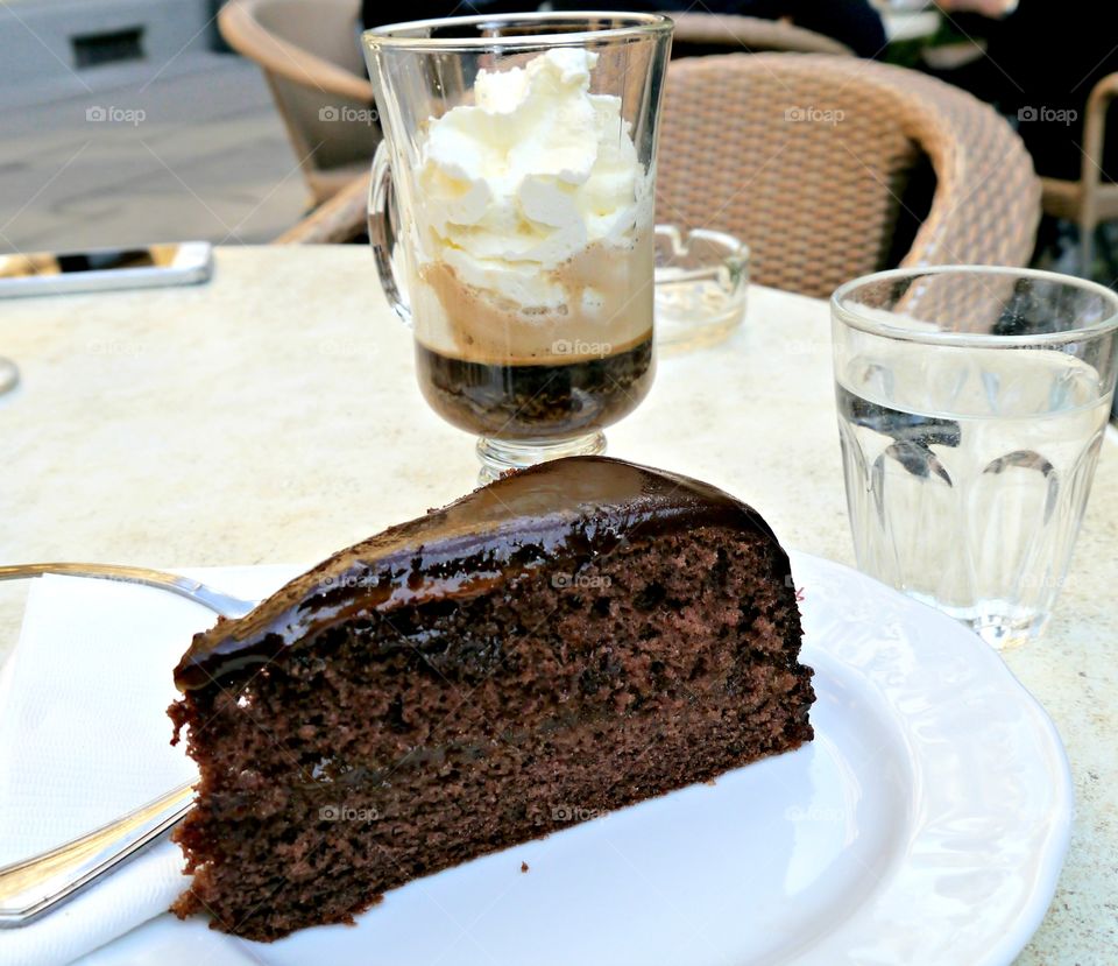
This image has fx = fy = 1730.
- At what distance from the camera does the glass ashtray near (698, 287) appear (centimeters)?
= 72.0
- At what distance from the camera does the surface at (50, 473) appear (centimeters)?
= 62.1
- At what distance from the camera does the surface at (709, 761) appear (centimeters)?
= 49.2
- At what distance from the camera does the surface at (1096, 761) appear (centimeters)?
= 46.0
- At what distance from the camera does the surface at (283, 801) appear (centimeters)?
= 45.4
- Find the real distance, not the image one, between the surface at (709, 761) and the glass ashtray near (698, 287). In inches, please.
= 11.0
